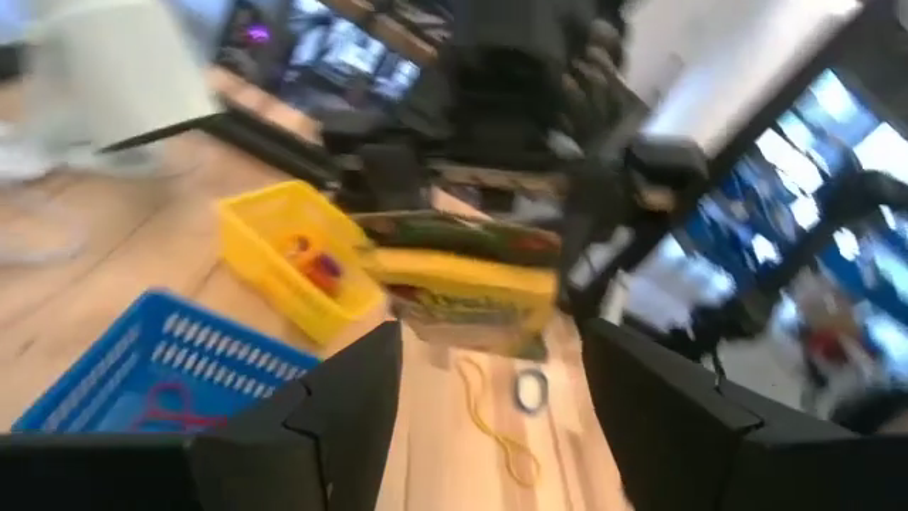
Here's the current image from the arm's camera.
For alignment with the yellow bin @ (281, 212), what lateral step should the arm take? Give it in centimeters. No need to be exact.
19 centimetres left
For alignment with the blue bin @ (172, 347), what lateral step should the arm take? Give it in centimeters. No need to be exact.
20 centimetres left
To get the blue bin @ (172, 347) straight ahead of the gripper, up or down in its camera view?
Down
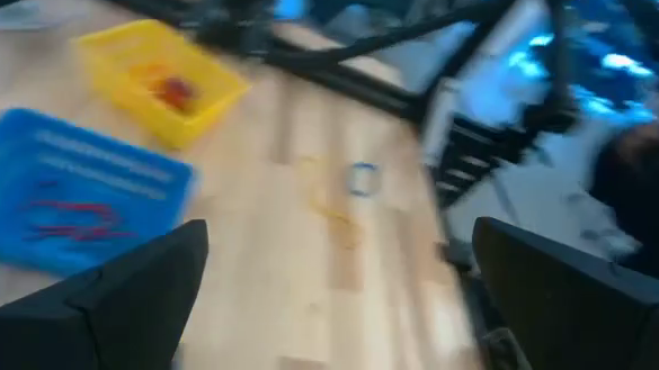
For alignment with the blue bin @ (35, 160), what lateral step should the arm take? Give it in centimeters. No need to be exact.
25 centimetres left
For alignment with the yellow bin @ (125, 53), what lateral step should the arm take? Give it in centimeters. No need to be exact.
23 centimetres left
To get the yellow bin @ (125, 53) straight ahead of the gripper, up or down in its camera view?
Up
